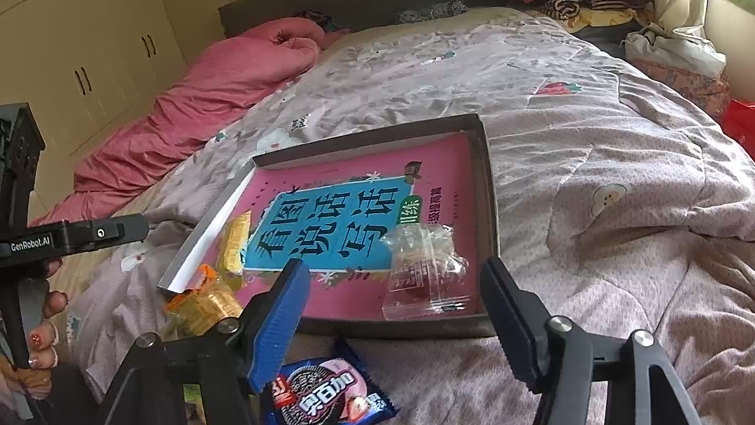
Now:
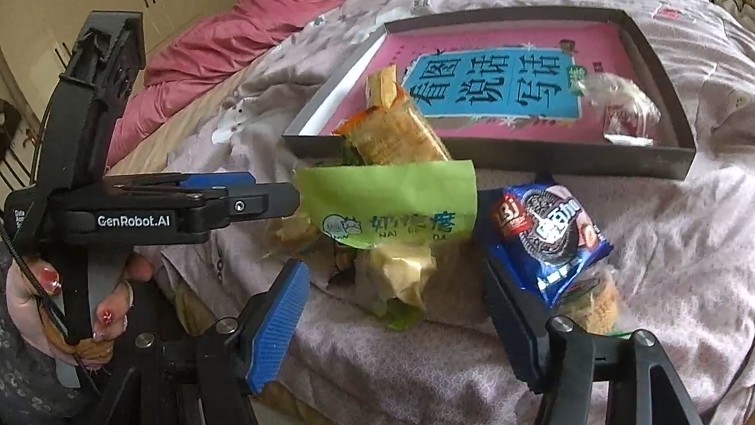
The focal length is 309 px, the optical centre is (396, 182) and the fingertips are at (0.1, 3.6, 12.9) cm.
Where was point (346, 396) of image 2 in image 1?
out of view
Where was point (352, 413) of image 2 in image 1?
out of view
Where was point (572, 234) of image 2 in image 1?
[337, 406]
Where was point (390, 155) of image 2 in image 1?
[202, 331]
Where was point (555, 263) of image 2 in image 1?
out of view
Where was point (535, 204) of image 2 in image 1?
[302, 381]
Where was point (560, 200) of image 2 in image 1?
[332, 374]
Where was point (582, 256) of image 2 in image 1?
out of view
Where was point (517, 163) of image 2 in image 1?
[317, 329]
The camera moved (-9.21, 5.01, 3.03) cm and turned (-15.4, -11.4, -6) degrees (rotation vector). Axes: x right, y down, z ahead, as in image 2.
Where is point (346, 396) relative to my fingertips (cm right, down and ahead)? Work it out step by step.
Same point in image 1: out of view, so can't triangulate
Estimated depth ≈ 13.2 cm
Right of the camera ≈ -2.6 cm
Down from the camera ≈ 11.3 cm
From the fingertips = (right, down, depth) − fingertips = (-2.6, 11.3, 13.2) − (0.1, 3.6, 12.9) = (-2.7, 7.7, 0.3) cm
Between the fingers? no
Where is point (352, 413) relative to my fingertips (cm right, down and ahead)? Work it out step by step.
Same point in image 1: out of view, so can't triangulate
Estimated depth ≈ 12.9 cm
Right of the camera ≈ -2.3 cm
Down from the camera ≈ 12.3 cm
From the fingertips = (right, down, depth) − fingertips = (-2.3, 12.3, 12.9) − (0.1, 3.6, 12.9) = (-2.4, 8.7, 0.0) cm
Between the fingers? no
